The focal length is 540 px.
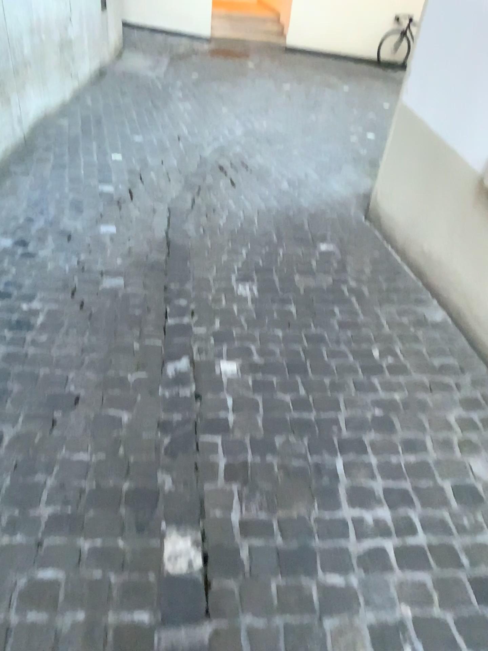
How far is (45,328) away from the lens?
2291 millimetres

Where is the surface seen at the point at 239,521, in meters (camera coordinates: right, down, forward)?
(-0.01, 0.58, 1.55)

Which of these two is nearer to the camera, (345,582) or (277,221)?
(345,582)

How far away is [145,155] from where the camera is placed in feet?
15.4

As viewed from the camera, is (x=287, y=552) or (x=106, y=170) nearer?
(x=287, y=552)

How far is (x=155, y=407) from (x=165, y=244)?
144cm

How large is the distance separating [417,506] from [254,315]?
117 cm

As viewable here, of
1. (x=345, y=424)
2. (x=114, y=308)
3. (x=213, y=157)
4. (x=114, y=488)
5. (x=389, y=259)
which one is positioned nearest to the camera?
(x=114, y=488)

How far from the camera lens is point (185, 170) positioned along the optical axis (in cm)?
447

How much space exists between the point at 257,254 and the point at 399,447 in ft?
5.21

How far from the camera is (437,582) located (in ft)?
4.66

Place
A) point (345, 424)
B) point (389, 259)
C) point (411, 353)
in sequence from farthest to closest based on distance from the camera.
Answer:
point (389, 259) > point (411, 353) > point (345, 424)

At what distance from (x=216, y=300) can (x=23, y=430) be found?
3.74 feet

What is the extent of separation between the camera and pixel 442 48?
8.56ft

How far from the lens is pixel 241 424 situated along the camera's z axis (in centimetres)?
191

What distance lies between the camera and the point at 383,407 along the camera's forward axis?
2033 mm

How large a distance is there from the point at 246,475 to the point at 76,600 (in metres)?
0.60

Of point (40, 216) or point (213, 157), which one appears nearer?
point (40, 216)

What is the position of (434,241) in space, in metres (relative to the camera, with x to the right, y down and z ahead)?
(0.94, -0.38, 2.66)

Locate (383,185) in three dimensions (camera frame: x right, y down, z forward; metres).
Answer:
(0.86, -0.81, 3.31)

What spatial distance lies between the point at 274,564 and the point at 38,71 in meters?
4.22

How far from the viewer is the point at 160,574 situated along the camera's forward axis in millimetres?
1390

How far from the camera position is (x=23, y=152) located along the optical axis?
13.8 feet
